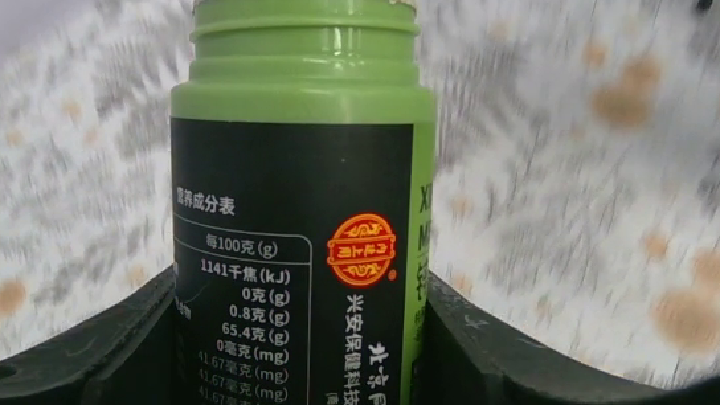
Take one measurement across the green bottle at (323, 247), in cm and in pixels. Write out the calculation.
Physical span ≈ 4.6 cm
Edge pixels: (174, 247), (428, 247)
Apparent span = 428 - 174 = 254 px
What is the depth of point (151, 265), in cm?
43.7
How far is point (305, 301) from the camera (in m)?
0.09
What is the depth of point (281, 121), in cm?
8.8
